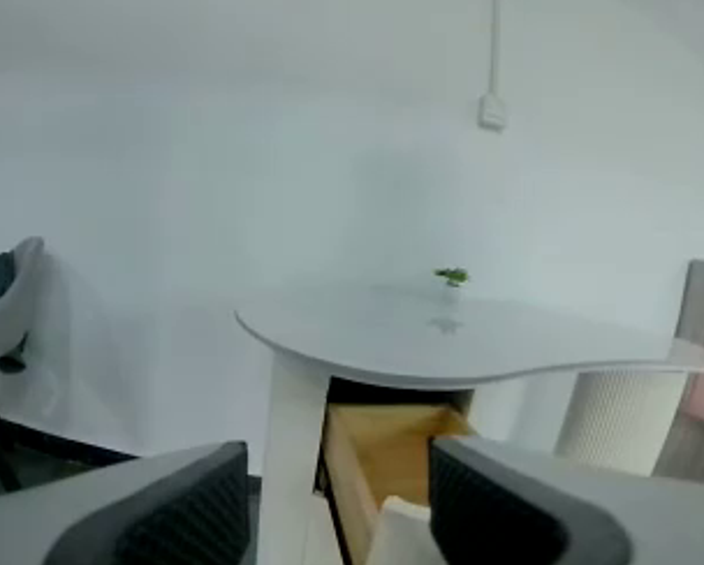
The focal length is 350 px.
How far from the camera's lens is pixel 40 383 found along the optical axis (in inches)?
33.93

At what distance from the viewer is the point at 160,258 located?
87.1cm

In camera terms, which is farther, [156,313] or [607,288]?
[607,288]

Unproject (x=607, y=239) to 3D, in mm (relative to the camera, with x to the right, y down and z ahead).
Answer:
(900, -140, 1080)

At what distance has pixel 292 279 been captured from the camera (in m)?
0.934

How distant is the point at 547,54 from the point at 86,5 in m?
1.485

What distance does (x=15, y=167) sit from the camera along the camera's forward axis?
2.472 ft

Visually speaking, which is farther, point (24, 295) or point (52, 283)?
point (52, 283)

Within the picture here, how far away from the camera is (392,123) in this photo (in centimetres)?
91.2

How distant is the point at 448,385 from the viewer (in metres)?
0.388

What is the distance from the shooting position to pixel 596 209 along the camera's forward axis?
1.055 m

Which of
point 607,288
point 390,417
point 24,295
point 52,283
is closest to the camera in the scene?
point 390,417

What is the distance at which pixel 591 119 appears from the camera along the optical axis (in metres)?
1.006

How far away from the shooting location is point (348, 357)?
406mm

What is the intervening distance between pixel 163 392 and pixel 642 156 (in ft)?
6.019

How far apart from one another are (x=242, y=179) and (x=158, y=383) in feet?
2.098

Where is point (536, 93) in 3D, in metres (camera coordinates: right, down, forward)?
(0.597, -0.594, 0.962)

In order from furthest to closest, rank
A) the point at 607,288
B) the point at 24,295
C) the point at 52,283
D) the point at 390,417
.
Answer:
the point at 607,288, the point at 52,283, the point at 24,295, the point at 390,417

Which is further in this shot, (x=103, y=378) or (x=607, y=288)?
(x=607, y=288)

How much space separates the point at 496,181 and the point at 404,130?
12.56 inches

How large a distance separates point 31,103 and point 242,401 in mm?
1122

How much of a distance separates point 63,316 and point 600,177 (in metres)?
1.788

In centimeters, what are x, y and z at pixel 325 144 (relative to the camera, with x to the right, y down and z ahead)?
(-6.9, -37.2, 89.3)
